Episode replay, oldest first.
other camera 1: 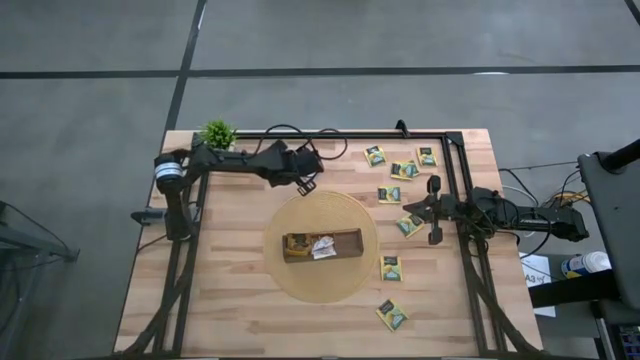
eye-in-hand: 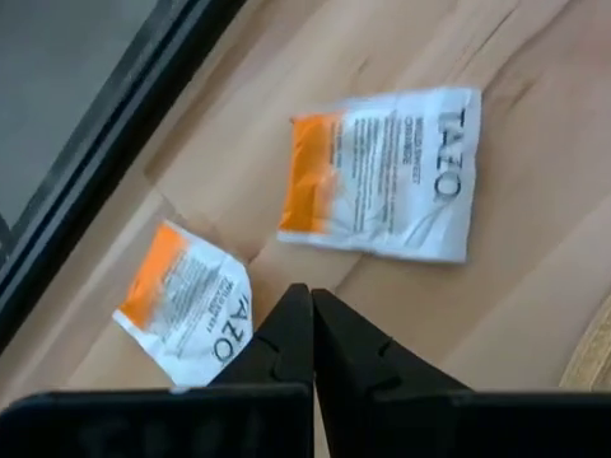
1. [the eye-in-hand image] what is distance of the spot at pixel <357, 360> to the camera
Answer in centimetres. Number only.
6.8
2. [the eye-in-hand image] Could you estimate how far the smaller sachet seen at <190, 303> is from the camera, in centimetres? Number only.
19.9
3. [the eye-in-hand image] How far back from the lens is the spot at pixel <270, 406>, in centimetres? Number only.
3.5
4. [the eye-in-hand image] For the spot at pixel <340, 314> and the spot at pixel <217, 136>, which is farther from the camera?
spot at pixel <217, 136>
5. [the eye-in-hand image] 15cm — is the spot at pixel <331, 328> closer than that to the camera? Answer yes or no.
Yes.
